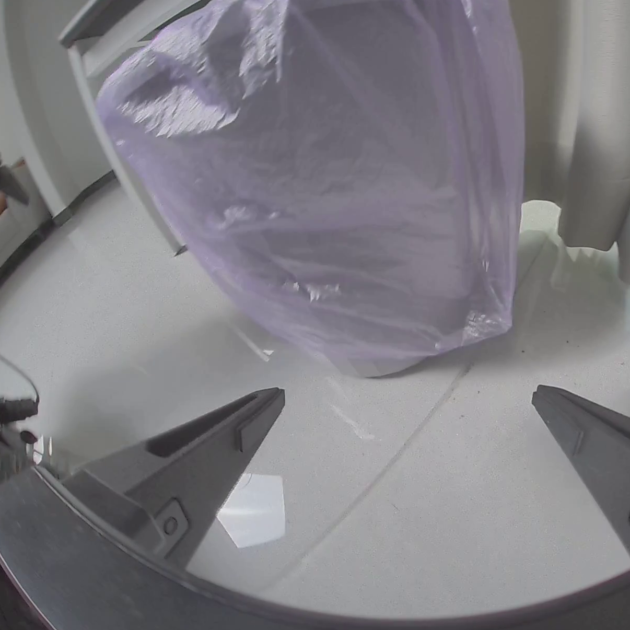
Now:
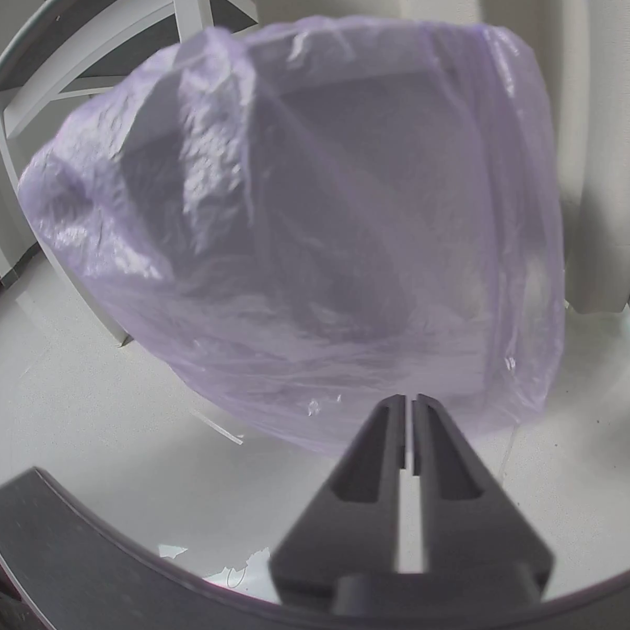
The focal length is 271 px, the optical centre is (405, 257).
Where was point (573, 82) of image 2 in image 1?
[575, 36]
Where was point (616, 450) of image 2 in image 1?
[581, 366]
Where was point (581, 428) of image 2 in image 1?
[550, 339]
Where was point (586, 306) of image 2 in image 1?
[575, 238]
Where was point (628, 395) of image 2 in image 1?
[603, 323]
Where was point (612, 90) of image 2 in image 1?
[596, 39]
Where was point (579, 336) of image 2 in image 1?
[567, 267]
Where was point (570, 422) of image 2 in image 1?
[542, 333]
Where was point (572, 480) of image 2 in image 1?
[533, 380]
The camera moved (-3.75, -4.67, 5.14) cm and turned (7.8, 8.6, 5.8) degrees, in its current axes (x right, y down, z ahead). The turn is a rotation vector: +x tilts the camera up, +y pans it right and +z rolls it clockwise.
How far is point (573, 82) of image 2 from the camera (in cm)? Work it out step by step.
Same point in image 1: (575, 36)
Lens distortion: too large to triangulate
Depth ~ 19.6 cm
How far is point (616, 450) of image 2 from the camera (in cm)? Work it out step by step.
Same point in image 1: (581, 366)
Lens distortion: too large to triangulate
Depth ~ 14.8 cm
